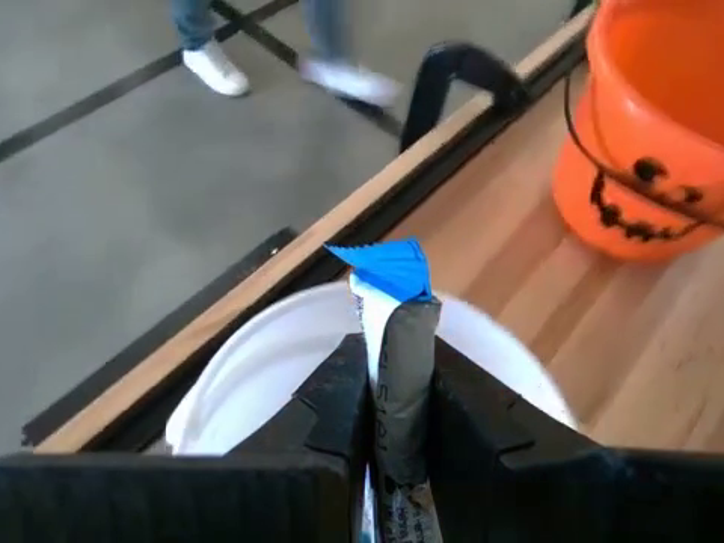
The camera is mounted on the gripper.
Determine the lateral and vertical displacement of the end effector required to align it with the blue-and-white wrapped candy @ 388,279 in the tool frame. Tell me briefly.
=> Just 0.3 cm left and 2.5 cm up.
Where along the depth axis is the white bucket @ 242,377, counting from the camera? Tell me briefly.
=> Roughly 20.5 cm.
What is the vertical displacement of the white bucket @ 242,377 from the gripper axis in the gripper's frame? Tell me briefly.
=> Looks like 5.5 cm down.
